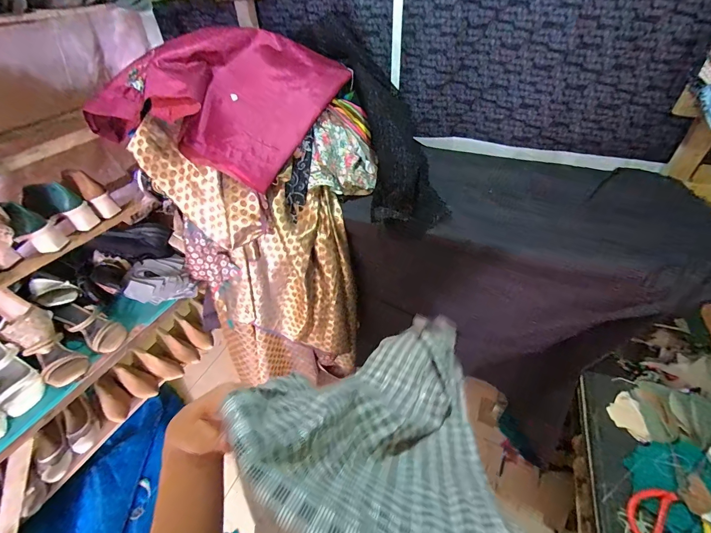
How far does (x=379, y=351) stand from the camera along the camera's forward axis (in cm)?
73.4

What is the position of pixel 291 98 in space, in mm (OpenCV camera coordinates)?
(-161, -426, 865)

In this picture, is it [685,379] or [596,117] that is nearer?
[685,379]

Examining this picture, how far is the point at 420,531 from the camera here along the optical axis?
315 mm

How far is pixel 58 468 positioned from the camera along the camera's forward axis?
0.97 m

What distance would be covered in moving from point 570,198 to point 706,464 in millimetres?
618

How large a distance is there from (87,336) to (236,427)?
0.85 meters

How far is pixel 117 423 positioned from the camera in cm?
109.8

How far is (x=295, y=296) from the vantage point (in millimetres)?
962

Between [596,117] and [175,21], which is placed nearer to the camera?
[596,117]

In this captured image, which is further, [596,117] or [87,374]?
[596,117]

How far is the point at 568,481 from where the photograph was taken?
1.09 meters

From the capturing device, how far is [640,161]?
1.09 meters

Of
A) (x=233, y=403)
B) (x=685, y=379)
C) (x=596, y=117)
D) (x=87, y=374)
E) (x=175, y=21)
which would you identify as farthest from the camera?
(x=175, y=21)

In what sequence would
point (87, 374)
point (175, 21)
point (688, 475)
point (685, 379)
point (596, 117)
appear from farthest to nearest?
point (175, 21) > point (596, 117) > point (87, 374) > point (685, 379) > point (688, 475)

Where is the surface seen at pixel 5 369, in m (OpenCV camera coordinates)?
(-0.795, 0.235, 0.776)

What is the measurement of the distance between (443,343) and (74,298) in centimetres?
97.0

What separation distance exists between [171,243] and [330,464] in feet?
3.27

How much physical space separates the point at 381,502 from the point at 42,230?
0.92 meters

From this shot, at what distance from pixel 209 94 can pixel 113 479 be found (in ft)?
4.09

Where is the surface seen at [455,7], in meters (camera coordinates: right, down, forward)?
(0.294, -0.759, 1.000)

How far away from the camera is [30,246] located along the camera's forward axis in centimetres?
78.1

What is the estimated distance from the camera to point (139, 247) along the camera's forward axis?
3.432 ft
